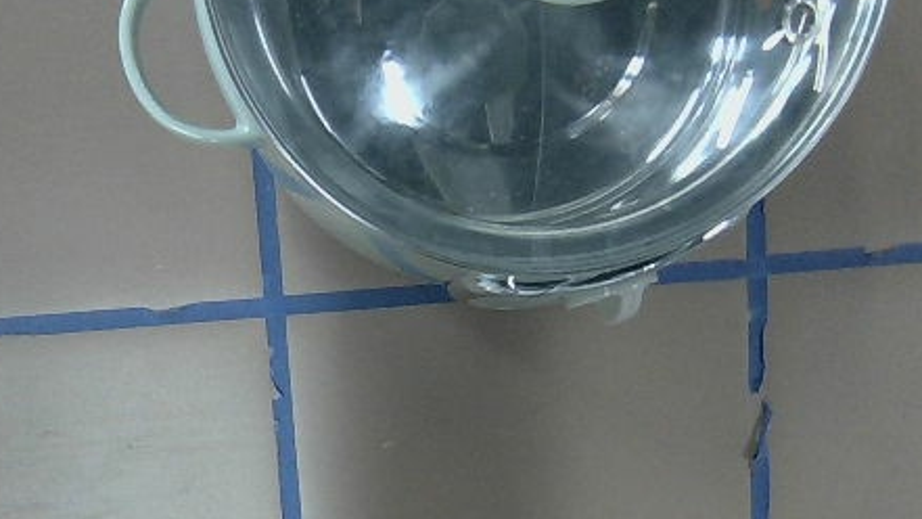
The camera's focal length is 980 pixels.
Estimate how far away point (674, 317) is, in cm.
48.6
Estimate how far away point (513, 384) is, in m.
0.490
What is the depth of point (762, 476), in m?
0.498
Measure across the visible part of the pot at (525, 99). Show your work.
Real span ~ 24.4 cm
Edge pixels: (147, 109), (839, 109)
Apparent span = 839 - 147 = 692 px
